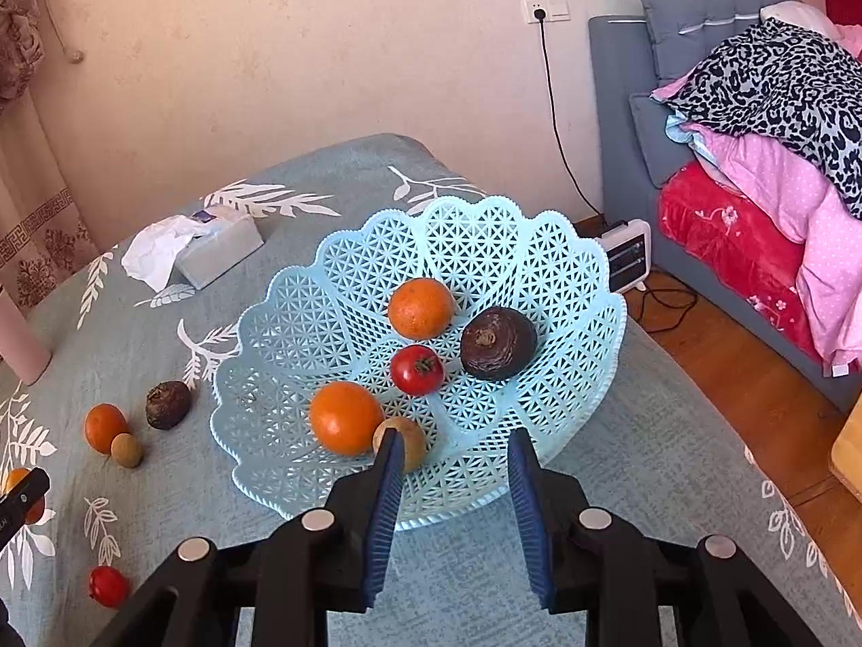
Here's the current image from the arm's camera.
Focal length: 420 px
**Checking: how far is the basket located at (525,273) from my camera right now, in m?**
0.246 meters

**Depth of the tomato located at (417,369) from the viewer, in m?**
0.214 meters

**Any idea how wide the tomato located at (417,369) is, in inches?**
1.1 inches

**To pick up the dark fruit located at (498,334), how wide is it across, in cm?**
4.0 centimeters

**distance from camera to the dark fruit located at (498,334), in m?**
0.213 meters

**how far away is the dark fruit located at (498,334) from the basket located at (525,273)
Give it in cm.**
5.3 centimeters

